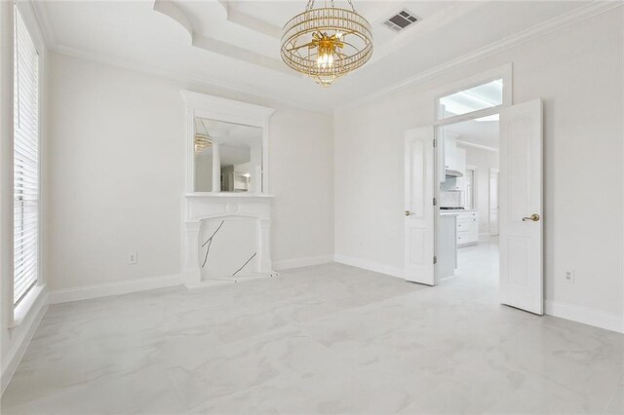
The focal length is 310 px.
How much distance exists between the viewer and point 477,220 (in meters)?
8.02

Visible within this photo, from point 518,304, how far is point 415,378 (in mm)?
1860

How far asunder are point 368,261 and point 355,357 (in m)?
2.95

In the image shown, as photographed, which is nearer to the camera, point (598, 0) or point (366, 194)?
point (598, 0)

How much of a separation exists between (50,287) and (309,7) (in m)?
3.88

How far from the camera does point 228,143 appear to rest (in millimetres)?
4512

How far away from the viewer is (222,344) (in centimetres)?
237

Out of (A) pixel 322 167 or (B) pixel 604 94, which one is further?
(A) pixel 322 167

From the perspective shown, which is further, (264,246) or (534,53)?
(264,246)

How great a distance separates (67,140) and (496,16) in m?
4.47

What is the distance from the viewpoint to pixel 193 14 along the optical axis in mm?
3064

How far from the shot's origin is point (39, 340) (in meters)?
2.40

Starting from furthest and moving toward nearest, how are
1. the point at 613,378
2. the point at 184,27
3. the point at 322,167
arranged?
the point at 322,167 → the point at 184,27 → the point at 613,378

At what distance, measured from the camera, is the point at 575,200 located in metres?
2.83

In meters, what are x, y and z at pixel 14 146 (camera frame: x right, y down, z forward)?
(-2.05, -0.42, 2.16)

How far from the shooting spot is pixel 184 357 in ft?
7.13

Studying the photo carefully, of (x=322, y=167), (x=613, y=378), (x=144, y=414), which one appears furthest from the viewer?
(x=322, y=167)

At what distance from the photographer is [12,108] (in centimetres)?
199

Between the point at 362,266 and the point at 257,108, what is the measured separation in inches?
117

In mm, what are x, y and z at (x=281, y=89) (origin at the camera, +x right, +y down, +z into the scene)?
(-456, -1758, 4652)

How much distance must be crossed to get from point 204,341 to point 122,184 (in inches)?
90.5

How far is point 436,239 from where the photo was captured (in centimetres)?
409

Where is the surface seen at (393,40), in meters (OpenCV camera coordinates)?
(0.92, -1.89, 3.54)
